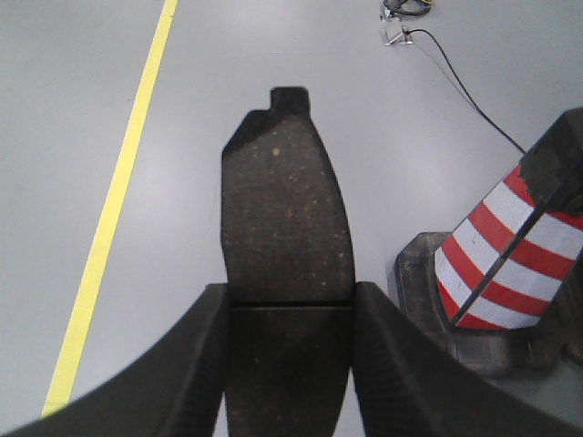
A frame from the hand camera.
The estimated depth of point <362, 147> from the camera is 150.5 cm.
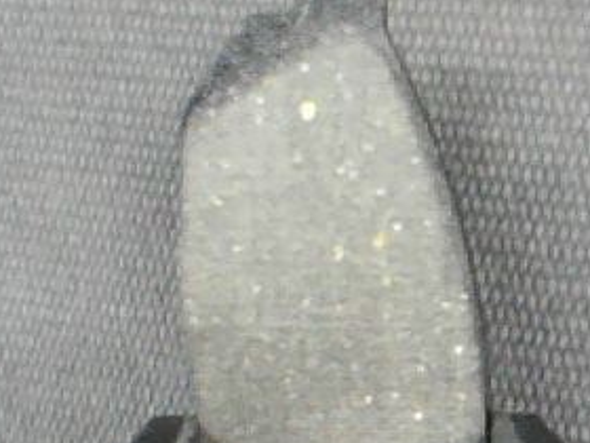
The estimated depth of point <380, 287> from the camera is 11.6 cm.
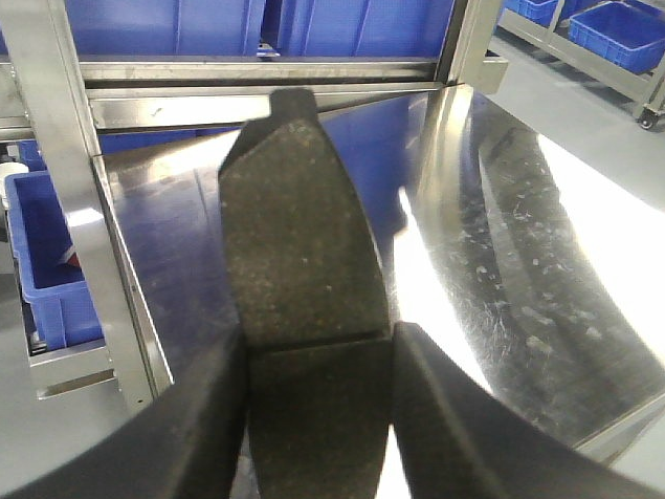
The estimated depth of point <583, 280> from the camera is 55.7 cm.
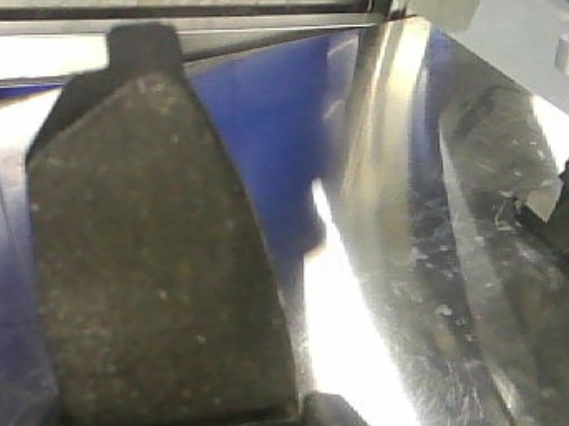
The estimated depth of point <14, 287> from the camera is 51.4 cm.
